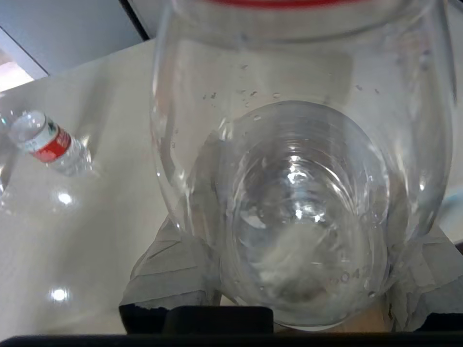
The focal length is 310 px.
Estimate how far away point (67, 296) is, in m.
0.457
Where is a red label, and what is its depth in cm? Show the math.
Location: (55, 148)
Edge pixels: (40, 160), (67, 133)
Apparent size = √((67 − 40)² + (160 − 133)²) = 38 px
Actual size ≈ 6.1 cm
Distance = focal length × actual size / apparent size = 310 × 6.1 / 38 = 49.8 cm
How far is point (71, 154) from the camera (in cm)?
53.5
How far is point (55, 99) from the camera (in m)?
0.697
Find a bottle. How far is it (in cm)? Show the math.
Location: (35, 134)
Edge pixels: (14, 143), (39, 110)
Apparent size = √((39 − 14)² + (143 − 110)²) = 41 px
Actual size ≈ 6.1 cm
Distance = focal length × actual size / apparent size = 310 × 6.1 / 41 = 46.1 cm
